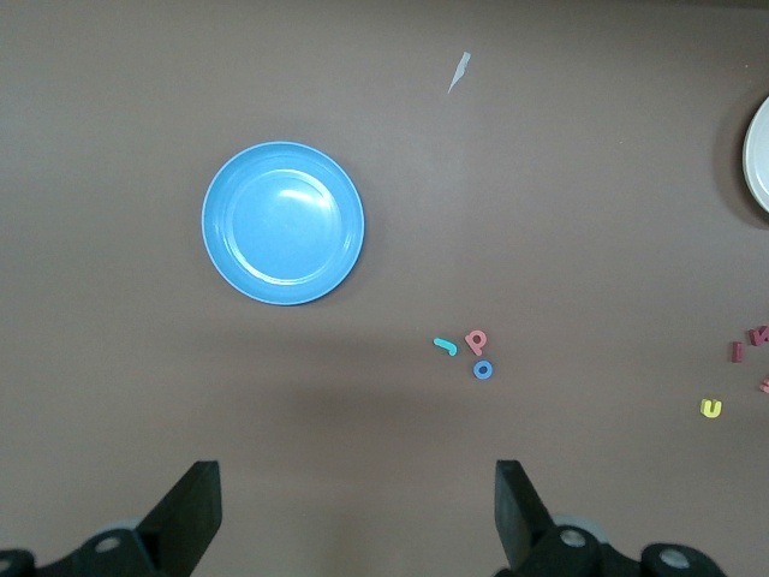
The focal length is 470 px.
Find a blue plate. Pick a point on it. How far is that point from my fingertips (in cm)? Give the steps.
Where the fingertips would meet: at (358, 469), depth ≈ 16.4 cm
Blue plate: at (281, 204), depth ≈ 59.0 cm
Forward = object depth - fingertip depth = 59.0 - 16.4 = 42.6 cm
Right of the fingertips ≈ -12.5 cm
Down from the fingertips ≈ -17.5 cm
Distance = √(forward² + right² + down²) = √(42.6² + (-12.5)² + (-17.5)²) = 47.7 cm
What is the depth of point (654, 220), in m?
0.61
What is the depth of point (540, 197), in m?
0.60
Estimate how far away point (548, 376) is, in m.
0.63
